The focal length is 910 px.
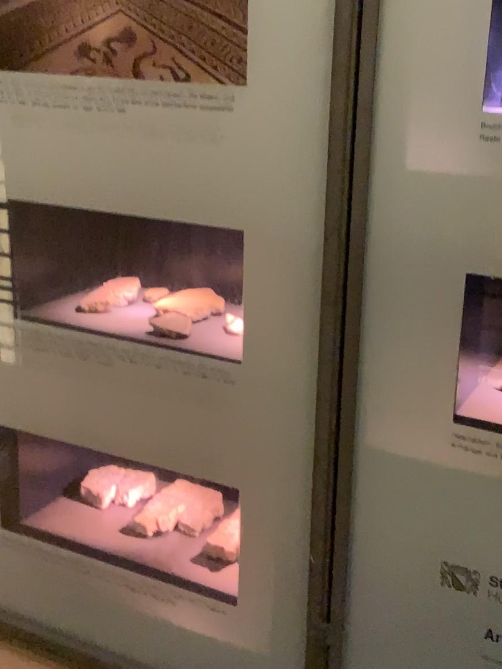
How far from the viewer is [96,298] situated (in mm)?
1260

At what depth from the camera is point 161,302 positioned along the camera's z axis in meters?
1.22

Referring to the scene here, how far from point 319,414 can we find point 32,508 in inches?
20.9

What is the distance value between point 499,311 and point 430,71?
0.23m

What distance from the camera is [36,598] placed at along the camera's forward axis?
1.27 metres

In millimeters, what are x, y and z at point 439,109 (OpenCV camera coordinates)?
(172, -205, 816)

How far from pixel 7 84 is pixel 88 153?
0.14m

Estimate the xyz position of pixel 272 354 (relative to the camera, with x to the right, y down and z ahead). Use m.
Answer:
(0.02, 0.02, 0.99)

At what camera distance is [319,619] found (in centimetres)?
102

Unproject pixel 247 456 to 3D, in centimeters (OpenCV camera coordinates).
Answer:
(0, 14, 104)

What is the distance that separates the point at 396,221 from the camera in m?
0.87

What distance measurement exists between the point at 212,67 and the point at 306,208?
18cm

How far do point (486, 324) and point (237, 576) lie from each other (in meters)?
0.44

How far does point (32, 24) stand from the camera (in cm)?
101

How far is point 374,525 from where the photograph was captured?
974 mm

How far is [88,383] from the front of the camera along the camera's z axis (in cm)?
112

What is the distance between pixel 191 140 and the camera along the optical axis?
0.96 metres
